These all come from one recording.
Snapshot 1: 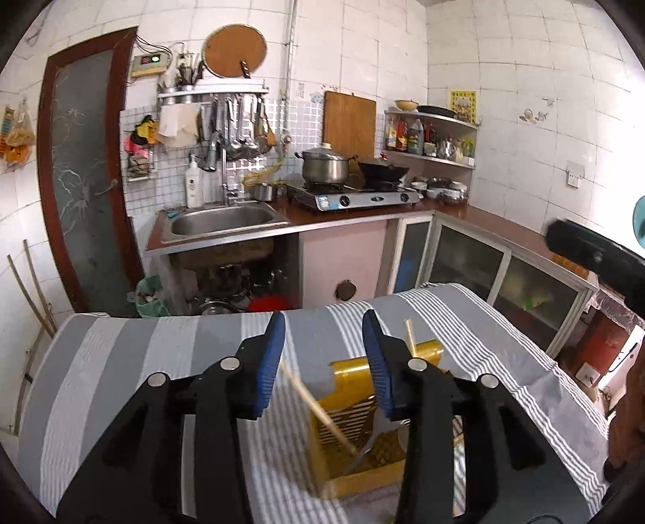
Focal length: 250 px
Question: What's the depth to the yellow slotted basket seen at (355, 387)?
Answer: Depth: 7.1 inches.

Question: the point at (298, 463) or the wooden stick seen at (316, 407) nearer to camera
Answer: The wooden stick seen at (316, 407) is in front.

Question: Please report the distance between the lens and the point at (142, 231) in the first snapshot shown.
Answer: 43.9 inches.

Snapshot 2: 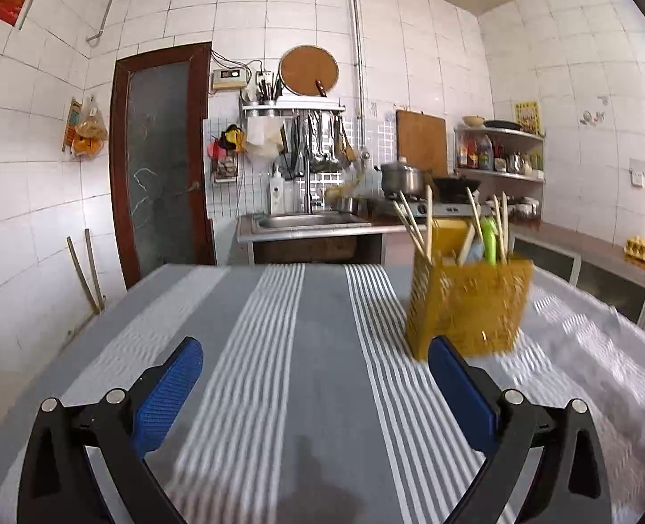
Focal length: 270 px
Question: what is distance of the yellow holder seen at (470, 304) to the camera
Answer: Around 11.0 inches.

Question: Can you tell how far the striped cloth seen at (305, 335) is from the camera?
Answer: The depth is 14.4 inches.

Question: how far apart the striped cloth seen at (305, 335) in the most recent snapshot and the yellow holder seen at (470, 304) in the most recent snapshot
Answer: About 8.6 inches.

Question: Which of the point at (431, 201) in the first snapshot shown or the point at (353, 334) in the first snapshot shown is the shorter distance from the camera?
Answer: The point at (353, 334) in the first snapshot shown.

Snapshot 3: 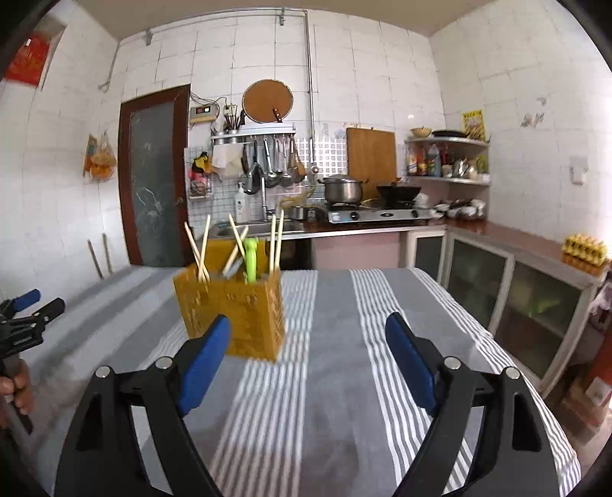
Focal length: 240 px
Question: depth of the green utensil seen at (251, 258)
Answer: About 13.2 inches.

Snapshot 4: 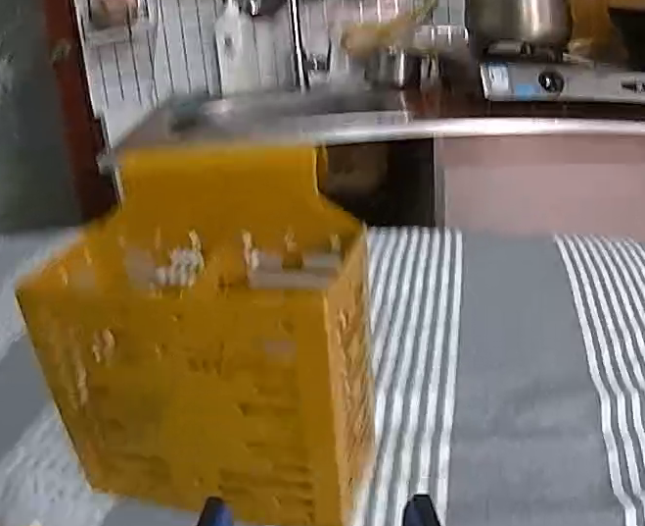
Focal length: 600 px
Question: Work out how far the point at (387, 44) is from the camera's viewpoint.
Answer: Its depth is about 56.9 inches.

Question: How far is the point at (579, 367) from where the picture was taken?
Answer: 13.4 inches or so.

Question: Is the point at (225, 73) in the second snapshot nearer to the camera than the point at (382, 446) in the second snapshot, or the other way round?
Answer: the point at (382, 446) in the second snapshot

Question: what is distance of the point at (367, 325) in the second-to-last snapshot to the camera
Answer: Somewhere near 15.2 inches.

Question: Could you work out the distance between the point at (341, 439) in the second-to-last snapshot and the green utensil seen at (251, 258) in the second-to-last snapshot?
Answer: Close to 10.4 inches.

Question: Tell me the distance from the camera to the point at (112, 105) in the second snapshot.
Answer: That's 42.8 inches.

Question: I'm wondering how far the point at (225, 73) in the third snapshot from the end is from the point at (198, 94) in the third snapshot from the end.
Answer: It's about 7.8 inches.

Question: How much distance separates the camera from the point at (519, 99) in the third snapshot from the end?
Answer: Somewhere near 58.2 inches.

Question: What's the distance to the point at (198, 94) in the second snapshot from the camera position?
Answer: Close to 48.9 inches.

